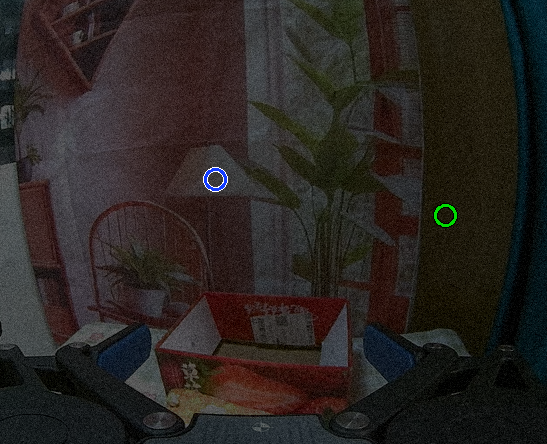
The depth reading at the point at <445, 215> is 27.3 in.
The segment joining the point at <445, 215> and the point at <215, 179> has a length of 21.8 in.
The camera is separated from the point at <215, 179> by 30.8 in.
